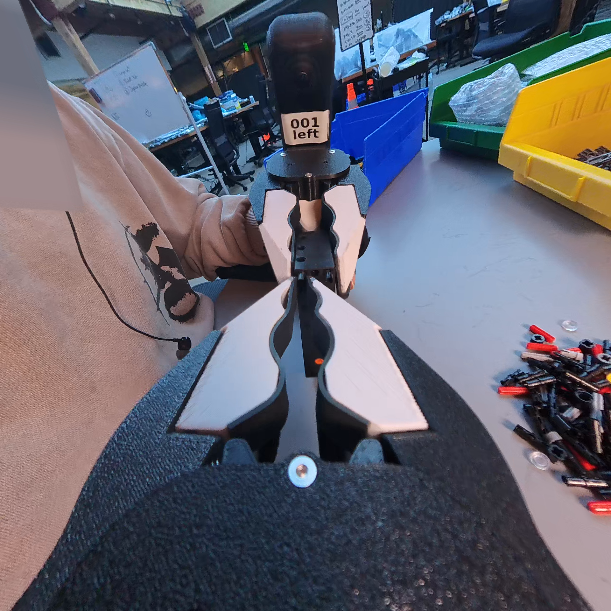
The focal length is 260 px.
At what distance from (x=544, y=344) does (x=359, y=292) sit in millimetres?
158

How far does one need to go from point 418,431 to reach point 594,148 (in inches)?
19.29

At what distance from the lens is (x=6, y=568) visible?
120 mm

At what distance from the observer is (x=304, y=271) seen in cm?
15.5

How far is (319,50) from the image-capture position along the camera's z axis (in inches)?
6.49

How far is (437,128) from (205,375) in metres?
0.611

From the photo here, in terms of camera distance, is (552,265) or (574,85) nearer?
(552,265)

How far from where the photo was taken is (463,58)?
463.9 cm

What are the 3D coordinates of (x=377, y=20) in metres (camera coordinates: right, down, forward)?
(1.390, -5.465, 4.922)

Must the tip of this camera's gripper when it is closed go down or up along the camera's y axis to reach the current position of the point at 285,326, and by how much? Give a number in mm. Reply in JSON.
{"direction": "down", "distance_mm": 23}

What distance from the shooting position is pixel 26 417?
0.474 ft

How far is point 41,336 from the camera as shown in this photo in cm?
16.2

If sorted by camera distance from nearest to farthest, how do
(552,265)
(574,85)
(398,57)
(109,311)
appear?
(109,311) → (552,265) → (574,85) → (398,57)

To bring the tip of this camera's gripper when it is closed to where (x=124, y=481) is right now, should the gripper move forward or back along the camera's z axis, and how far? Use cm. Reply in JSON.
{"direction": "back", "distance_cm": 9.9}

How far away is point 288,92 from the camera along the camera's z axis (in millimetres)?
188

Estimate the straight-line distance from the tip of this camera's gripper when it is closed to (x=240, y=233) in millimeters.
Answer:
231

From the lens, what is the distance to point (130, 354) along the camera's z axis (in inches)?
8.19

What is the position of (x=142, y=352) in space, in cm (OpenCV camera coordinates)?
(-13.9, 4.0, 21.8)

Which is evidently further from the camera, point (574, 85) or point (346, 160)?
point (574, 85)

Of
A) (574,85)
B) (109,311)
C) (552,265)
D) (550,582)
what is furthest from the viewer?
(574,85)

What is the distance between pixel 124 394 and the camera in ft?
0.632

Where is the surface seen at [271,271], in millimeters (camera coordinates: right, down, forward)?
(-48, -48, 359)

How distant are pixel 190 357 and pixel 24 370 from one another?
144 millimetres

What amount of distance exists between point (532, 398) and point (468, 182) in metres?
0.359

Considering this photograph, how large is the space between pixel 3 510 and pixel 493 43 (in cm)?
395.1

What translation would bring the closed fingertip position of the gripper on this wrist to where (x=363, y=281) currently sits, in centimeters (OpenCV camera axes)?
(6.8, -1.3, 14.6)

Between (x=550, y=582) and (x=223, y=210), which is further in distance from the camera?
(x=223, y=210)
